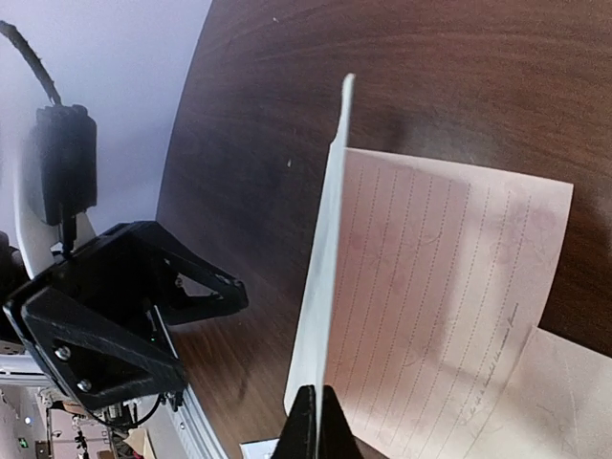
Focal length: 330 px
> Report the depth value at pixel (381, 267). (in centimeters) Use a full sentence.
From the lens, pixel (381, 267) is about 14.8 cm away.
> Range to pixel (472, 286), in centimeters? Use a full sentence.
The z-distance from the camera to pixel (472, 286) is 11.2 cm.
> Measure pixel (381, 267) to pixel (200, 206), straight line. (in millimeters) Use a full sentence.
Going straight from pixel (381, 267) to pixel (200, 206) covers 249 mm.
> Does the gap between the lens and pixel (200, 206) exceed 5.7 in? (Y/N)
Y
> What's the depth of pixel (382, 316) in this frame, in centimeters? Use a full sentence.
The camera sees pixel (382, 316) at a depth of 14.5 cm.
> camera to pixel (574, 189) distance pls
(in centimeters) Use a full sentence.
Pixel (574, 189) is at a depth of 8.3 cm.
